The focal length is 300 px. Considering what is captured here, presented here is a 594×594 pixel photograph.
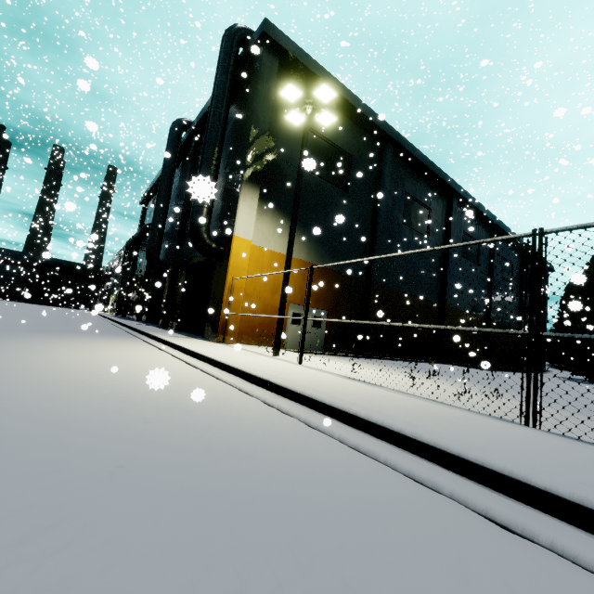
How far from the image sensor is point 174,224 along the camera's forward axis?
25.5m

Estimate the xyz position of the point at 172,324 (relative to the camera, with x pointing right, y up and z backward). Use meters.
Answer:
(-8.73, -1.92, -20.78)

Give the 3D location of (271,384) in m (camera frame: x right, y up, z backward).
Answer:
(-0.46, -1.60, -5.41)

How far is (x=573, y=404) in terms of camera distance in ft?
29.8

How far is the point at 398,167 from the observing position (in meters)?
22.6

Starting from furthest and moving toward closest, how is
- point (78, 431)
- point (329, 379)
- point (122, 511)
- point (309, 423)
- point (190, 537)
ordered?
point (329, 379) > point (309, 423) > point (78, 431) > point (122, 511) > point (190, 537)

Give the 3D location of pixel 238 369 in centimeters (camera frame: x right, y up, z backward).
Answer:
(-126, -158, -644)

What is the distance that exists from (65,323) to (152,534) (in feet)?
64.5

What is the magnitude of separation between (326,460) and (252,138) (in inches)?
588

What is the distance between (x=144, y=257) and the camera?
34.3 m

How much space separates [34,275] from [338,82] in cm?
8225

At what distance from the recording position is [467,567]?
5.57ft

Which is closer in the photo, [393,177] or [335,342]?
[335,342]

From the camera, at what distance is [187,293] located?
66.1ft

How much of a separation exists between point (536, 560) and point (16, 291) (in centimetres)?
7283

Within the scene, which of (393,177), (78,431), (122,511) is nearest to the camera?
(122,511)

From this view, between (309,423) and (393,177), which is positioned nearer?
(309,423)

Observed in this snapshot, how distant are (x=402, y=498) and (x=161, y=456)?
6.63ft

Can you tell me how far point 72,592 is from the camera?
4.12ft

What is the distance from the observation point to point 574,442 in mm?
3795

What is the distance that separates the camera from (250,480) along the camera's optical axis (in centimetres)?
233

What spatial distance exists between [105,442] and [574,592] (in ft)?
11.2
